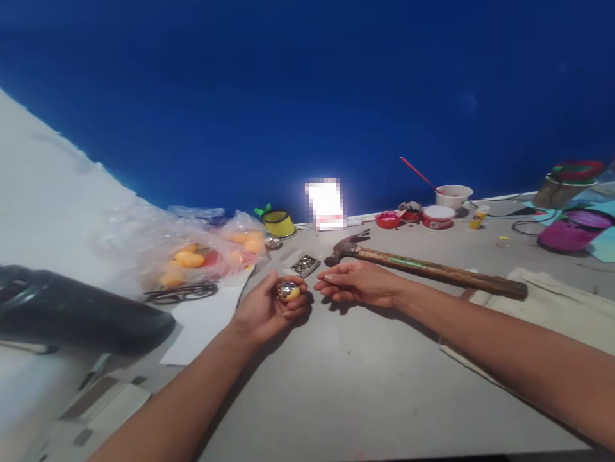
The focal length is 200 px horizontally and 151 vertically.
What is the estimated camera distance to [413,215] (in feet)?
1.516

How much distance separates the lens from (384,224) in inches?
18.77

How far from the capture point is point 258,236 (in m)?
0.490

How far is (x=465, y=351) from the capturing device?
219mm

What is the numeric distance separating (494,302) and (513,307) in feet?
0.073

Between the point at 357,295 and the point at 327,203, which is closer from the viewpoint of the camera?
the point at 357,295

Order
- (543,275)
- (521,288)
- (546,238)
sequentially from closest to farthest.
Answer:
(521,288)
(543,275)
(546,238)

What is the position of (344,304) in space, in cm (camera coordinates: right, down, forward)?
(6.4, 16.6, 33.9)

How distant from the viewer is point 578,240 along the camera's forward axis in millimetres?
281

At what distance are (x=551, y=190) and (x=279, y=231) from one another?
615 millimetres

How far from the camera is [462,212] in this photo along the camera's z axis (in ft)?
1.556

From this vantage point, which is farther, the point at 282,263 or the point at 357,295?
the point at 282,263

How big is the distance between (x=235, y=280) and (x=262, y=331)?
0.179 metres

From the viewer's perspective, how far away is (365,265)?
310 millimetres

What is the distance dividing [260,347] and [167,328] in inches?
7.79

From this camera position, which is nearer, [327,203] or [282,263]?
[282,263]

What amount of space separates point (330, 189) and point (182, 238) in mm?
357

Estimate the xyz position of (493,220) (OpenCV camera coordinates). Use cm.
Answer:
(43.0, -3.1, 42.0)

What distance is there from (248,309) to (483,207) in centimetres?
48.7

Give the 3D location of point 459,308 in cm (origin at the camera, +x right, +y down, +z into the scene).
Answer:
(17.8, 12.2, 22.0)

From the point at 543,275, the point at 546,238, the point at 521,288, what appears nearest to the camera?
the point at 521,288

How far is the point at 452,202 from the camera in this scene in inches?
16.78

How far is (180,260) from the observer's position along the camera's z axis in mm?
506
